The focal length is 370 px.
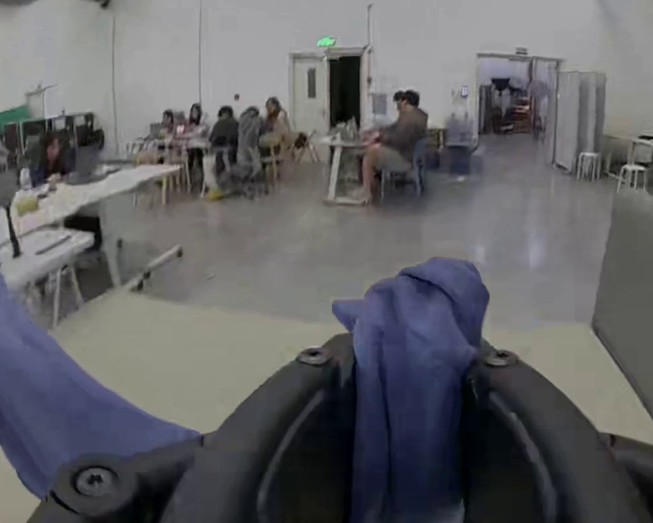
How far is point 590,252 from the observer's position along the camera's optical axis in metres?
2.775

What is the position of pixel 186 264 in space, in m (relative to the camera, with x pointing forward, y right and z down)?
(3.059, -1.171, 0.065)

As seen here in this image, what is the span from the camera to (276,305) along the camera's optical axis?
2.488 metres

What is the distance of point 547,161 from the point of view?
6196 millimetres

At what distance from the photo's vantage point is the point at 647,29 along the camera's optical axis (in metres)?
4.415

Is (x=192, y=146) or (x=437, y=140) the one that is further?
(x=437, y=140)

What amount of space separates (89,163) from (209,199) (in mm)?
2218

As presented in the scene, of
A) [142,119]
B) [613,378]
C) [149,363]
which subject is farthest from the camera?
[142,119]

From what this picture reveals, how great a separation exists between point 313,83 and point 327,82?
25.4 centimetres

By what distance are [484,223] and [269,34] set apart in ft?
17.641

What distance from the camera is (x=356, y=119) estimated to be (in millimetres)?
6538

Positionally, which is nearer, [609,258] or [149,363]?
[609,258]

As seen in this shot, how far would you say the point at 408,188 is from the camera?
4962 millimetres

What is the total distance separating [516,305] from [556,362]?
1.391m

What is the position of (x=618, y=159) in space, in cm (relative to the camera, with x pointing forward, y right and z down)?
(521.9, 532.0, -166.0)

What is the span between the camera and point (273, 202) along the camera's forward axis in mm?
4664

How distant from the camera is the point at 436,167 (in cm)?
583.9

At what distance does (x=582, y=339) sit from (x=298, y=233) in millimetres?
2897

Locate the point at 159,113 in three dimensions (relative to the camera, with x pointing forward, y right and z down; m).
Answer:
(7.222, -3.736, -2.934)

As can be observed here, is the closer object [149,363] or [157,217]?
[149,363]

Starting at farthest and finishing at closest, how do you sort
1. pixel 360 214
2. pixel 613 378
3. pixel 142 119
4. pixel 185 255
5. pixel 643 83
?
pixel 142 119, pixel 643 83, pixel 360 214, pixel 185 255, pixel 613 378

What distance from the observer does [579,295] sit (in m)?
2.218

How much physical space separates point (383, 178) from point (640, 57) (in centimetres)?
620.7
